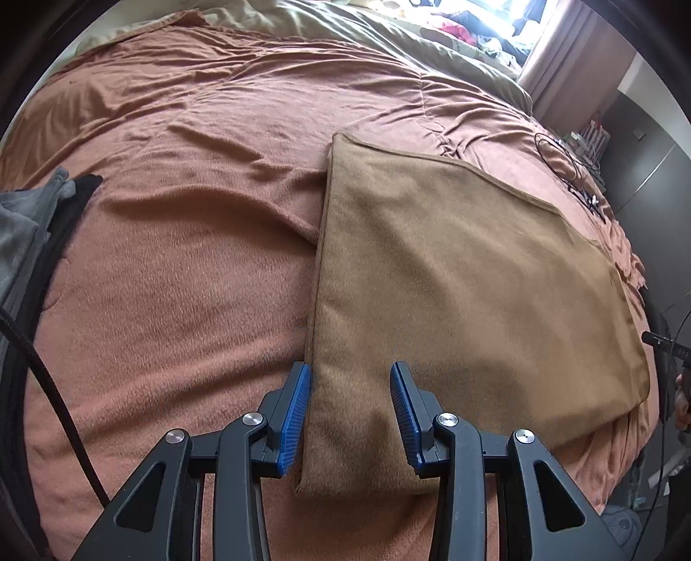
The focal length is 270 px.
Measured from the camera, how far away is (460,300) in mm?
182

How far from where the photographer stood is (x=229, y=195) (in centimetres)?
17.9

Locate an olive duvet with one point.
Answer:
(345, 30)

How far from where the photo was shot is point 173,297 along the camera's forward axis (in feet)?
0.47

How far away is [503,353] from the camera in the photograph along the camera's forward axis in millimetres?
168

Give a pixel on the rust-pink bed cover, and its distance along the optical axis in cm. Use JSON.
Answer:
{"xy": [172, 258], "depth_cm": 15.5}

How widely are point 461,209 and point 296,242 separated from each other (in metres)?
0.17

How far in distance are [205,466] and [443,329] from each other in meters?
0.15

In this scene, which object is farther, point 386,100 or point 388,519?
point 386,100

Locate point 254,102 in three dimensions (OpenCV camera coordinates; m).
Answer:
(-0.138, -0.296, 0.300)

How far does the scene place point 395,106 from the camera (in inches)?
15.27

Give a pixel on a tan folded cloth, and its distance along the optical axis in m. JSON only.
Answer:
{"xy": [454, 268], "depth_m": 0.196}

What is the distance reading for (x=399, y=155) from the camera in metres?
0.27

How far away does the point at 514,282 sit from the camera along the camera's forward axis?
0.21 metres

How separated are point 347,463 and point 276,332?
0.08 meters

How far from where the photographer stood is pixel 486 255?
21.7cm

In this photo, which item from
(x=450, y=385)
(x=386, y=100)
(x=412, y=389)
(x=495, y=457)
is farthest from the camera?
(x=386, y=100)

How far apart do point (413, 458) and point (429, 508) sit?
0.08 meters

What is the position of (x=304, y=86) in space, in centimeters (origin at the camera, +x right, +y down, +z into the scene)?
(-7.6, -38.4, 36.1)

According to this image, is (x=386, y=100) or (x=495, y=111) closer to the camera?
(x=386, y=100)
